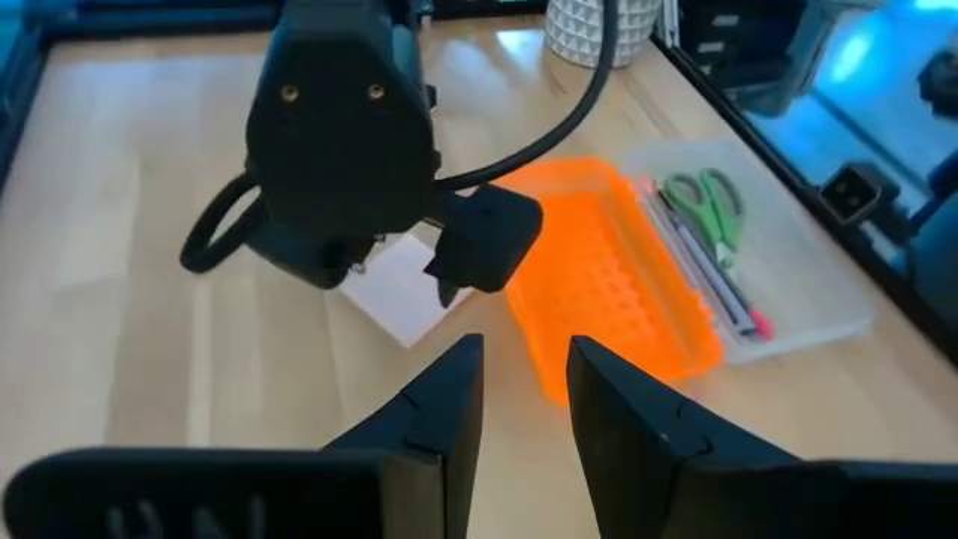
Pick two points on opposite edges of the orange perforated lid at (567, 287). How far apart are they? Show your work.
Real size ≈ 14.1 cm
Opposite edges: (512, 311), (666, 247)
Size in the image = sqrt((666 - 512)^2 + (311 - 247)^2) = 167 px
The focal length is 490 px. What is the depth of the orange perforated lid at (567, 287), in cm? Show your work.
Depth = focal length * real size / size in the image = 490 * 14.1 / 167 = 41.4 cm
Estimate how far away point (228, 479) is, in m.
0.035
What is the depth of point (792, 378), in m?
0.371
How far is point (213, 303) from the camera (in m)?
0.360
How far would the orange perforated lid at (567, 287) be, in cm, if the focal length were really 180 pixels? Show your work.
Depth = focal length * real size / size in the image = 180 * 14.1 / 167 = 15.2 cm
